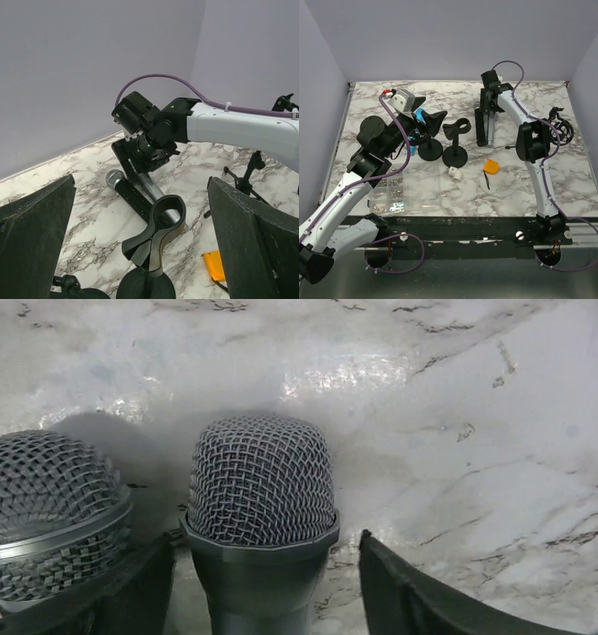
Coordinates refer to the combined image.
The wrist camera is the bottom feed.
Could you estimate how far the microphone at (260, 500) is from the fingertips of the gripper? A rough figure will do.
Approx. 3 cm
